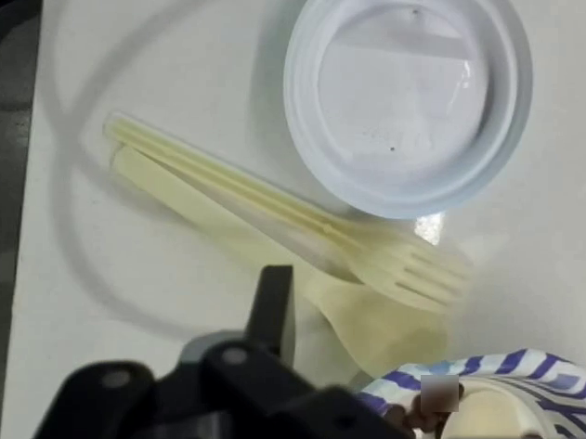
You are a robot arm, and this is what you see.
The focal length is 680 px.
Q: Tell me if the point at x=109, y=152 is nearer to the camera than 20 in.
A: yes
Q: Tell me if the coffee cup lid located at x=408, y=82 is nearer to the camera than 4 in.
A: no
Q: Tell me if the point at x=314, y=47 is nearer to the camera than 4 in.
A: no
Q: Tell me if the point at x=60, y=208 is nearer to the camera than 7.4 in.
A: no
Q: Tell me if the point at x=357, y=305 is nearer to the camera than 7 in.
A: no
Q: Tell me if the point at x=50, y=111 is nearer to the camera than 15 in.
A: yes
